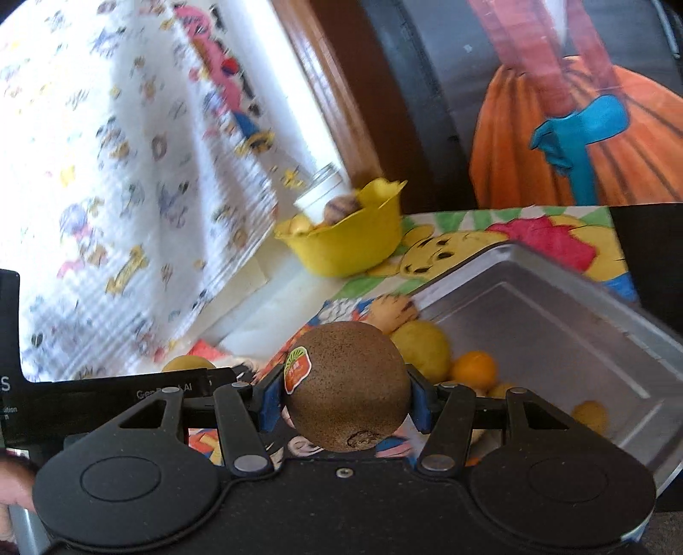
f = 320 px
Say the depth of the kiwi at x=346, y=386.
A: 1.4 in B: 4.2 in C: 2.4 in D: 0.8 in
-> B
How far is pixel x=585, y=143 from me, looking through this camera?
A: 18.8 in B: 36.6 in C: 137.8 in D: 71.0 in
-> A
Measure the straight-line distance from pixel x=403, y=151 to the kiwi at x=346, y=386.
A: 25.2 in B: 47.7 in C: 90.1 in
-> A
